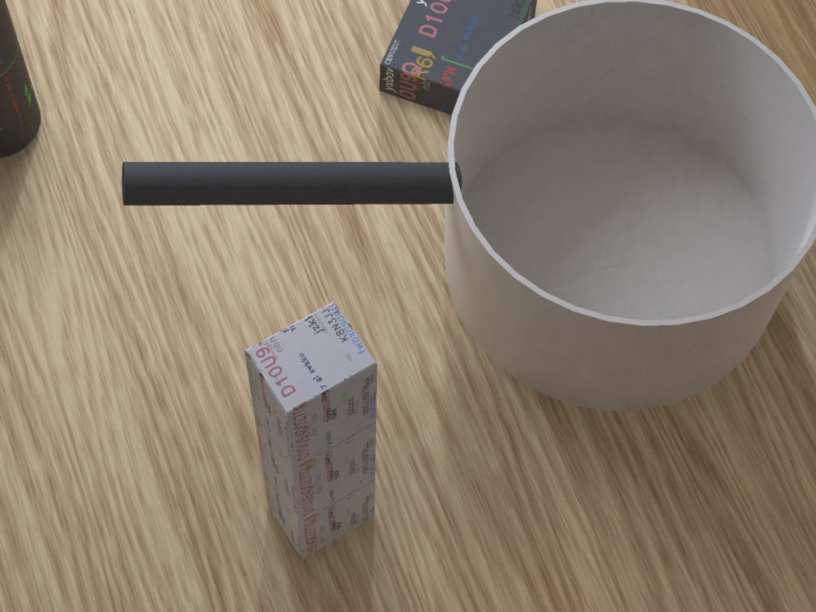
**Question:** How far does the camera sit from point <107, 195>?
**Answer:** Looks like 39.0 in.

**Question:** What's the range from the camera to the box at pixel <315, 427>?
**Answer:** 29.4 in from the camera.

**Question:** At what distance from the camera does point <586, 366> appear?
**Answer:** Looks like 34.9 in.

